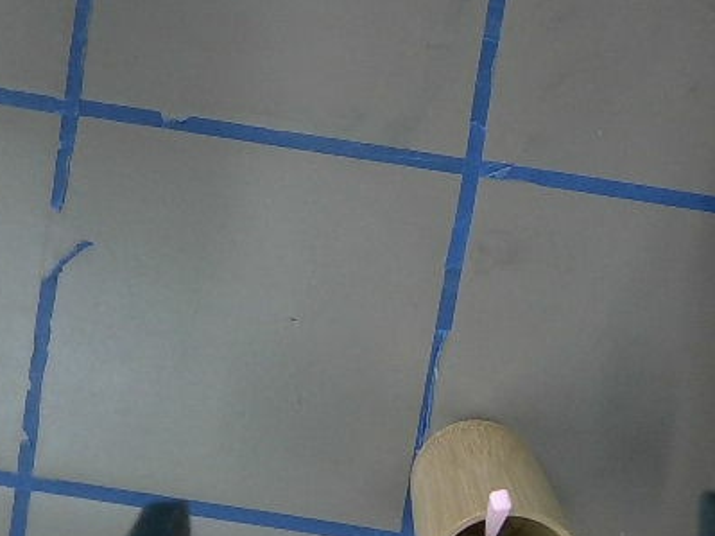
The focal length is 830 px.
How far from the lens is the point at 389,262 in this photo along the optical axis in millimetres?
504

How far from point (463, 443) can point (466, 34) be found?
0.775 ft

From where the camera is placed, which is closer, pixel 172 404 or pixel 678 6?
pixel 678 6

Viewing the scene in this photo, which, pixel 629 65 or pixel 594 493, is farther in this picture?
pixel 594 493

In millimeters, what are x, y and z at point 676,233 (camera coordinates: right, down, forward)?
(191, -20, 494)

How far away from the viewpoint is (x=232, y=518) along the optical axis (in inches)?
21.01

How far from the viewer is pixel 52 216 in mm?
508

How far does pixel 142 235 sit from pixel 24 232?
72 mm

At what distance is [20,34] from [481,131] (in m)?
0.279

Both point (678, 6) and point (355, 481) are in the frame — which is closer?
point (678, 6)

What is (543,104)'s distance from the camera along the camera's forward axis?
48.5cm

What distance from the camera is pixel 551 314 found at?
19.88 inches

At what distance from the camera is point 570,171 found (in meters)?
0.491

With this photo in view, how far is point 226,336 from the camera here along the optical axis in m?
0.515

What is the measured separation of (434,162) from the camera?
19.41 inches

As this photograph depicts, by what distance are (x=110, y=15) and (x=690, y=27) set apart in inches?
13.43

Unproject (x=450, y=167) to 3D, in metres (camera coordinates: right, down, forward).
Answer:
(0.056, -0.060, 0.493)

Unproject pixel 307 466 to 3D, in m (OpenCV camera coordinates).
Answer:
(-0.031, 0.123, 0.526)

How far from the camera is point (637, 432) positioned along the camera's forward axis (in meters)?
0.515

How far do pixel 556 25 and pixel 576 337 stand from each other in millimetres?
187

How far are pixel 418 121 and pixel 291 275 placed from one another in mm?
120
